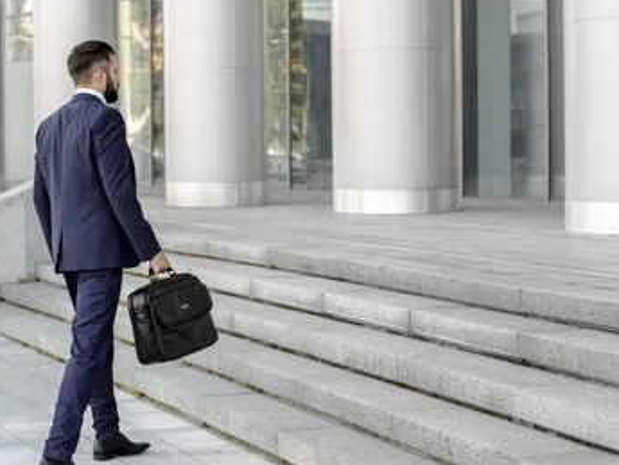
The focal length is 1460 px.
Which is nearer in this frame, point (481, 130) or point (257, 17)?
point (257, 17)

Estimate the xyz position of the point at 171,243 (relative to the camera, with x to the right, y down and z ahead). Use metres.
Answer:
(-1.27, 0.10, 13.42)

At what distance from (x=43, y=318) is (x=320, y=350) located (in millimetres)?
4352

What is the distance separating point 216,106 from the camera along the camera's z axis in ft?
62.0

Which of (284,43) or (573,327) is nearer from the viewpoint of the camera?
(573,327)

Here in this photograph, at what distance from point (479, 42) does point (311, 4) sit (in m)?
4.69

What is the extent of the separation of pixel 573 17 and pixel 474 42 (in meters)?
9.58

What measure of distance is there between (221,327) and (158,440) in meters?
2.49

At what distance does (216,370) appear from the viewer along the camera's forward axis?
9208 mm

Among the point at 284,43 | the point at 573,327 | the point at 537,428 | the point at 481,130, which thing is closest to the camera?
the point at 537,428

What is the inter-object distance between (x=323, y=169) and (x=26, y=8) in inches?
449

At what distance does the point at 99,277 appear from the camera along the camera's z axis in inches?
264

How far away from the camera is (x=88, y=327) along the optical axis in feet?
22.0

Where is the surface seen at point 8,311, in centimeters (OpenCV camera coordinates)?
(-272, 71, 1317)

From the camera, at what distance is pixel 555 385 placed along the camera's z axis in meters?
7.01

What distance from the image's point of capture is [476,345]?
26.8 feet

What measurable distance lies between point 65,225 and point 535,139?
1559cm

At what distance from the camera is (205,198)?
62.4 ft

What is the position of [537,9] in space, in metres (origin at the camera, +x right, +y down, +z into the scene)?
(3.33, -3.26, 21.43)

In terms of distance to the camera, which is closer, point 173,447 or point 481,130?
point 173,447

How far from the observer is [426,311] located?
8.72m

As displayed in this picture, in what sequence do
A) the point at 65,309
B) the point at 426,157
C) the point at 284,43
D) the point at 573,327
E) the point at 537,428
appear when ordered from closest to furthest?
the point at 537,428 → the point at 573,327 → the point at 65,309 → the point at 426,157 → the point at 284,43

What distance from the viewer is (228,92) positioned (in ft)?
62.0
